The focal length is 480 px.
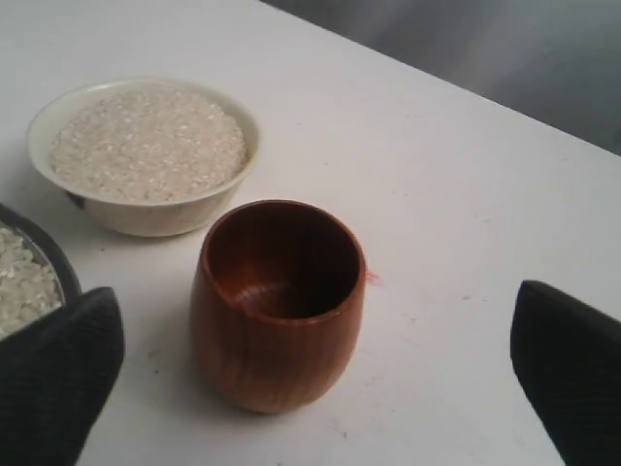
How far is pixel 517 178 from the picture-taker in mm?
401

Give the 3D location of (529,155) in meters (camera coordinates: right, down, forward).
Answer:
(0.196, -0.051, 0.430)

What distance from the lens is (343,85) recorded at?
1.528 ft

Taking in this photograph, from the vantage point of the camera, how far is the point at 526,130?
46.4cm

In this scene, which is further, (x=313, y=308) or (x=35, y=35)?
(x=35, y=35)

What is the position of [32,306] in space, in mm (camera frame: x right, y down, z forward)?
(-116, 39, 203)

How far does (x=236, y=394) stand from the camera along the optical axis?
19.3 centimetres

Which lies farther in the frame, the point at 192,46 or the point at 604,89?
the point at 604,89

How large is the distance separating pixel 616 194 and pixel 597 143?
0.303 meters

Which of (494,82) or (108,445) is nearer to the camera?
(108,445)

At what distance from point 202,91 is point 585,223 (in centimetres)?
30.2

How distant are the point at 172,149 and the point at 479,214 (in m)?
0.225

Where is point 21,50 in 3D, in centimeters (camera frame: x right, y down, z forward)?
(-24.5, -13.8, 41.2)

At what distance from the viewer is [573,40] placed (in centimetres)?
62.7

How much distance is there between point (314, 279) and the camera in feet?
0.763

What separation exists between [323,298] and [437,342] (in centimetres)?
8.0

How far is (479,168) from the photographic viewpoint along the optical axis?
1.317ft

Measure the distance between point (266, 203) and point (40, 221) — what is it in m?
0.154

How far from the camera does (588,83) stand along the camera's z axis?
639 mm

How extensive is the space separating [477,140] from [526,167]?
0.156 ft

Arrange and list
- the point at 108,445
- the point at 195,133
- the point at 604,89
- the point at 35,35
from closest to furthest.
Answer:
the point at 108,445, the point at 195,133, the point at 35,35, the point at 604,89

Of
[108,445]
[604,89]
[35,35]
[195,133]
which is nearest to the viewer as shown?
[108,445]

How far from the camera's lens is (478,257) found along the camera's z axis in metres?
0.322
